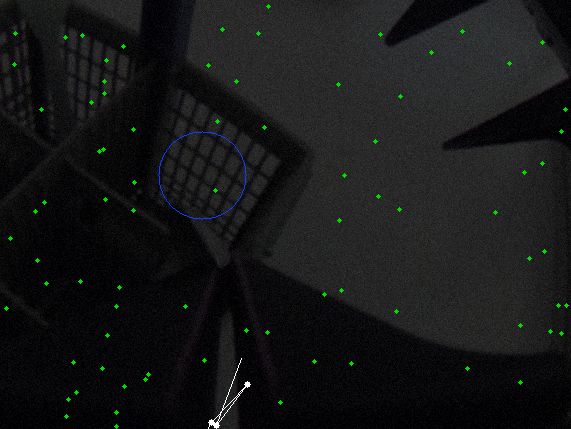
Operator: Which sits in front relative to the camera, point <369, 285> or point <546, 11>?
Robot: point <546, 11>
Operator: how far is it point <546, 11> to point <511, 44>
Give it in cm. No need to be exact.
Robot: 38 cm
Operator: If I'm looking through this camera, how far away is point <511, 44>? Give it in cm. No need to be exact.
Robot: 55 cm
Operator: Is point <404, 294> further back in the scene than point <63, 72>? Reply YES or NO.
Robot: YES
